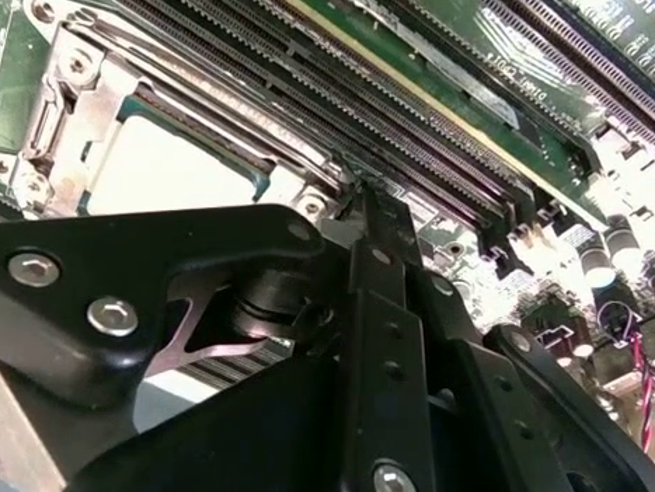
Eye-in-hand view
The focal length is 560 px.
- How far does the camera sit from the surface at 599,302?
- About 0.170m.
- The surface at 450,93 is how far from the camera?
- About 0.109m.
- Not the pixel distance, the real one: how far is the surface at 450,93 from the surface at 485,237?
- About 0.056m.
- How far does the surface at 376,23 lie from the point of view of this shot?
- About 0.108m.
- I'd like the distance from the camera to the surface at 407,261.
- About 0.131m.
